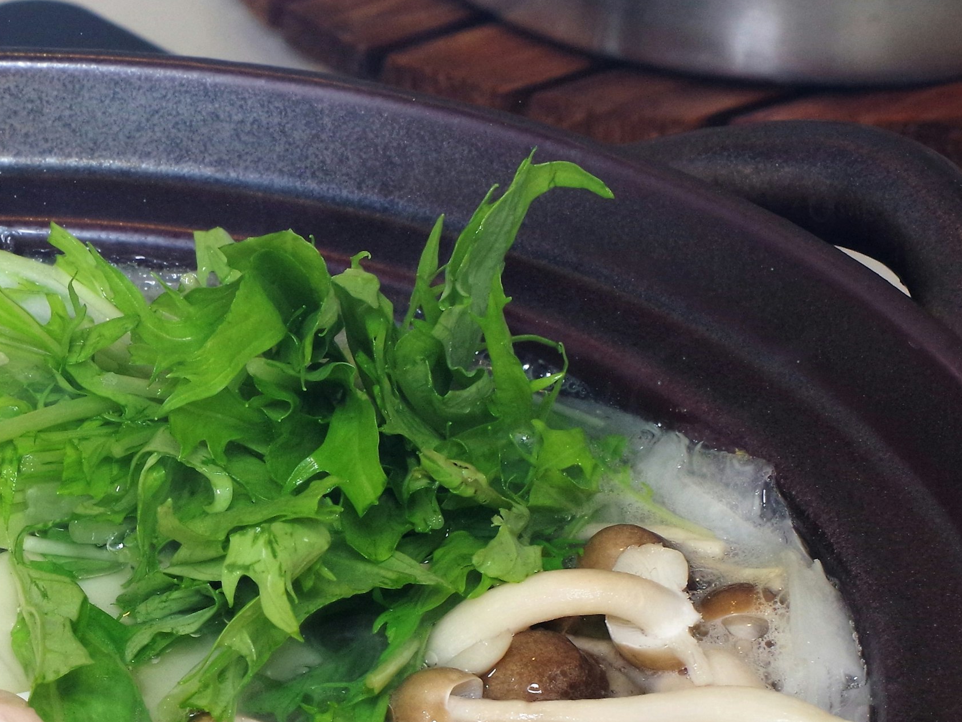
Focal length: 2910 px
> Quick question, how long is the mushroom cap @ (545, 669) in millimetres? No need to be exact.
17 mm.
> What is the distance between the camera and the mushroom cap @ (545, 669)?
[a] 415 mm
[b] 174 mm
[c] 268 mm
[d] 112 mm
a
